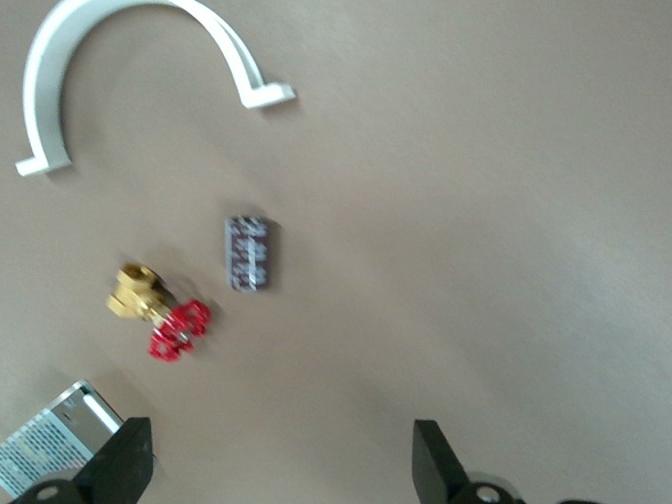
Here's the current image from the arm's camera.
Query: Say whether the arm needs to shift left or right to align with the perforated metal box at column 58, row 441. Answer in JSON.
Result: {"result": "left"}
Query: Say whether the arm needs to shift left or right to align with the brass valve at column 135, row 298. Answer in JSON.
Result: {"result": "left"}
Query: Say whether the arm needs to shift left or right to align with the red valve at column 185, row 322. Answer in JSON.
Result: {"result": "left"}
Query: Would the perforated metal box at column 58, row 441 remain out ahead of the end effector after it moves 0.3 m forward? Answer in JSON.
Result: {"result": false}
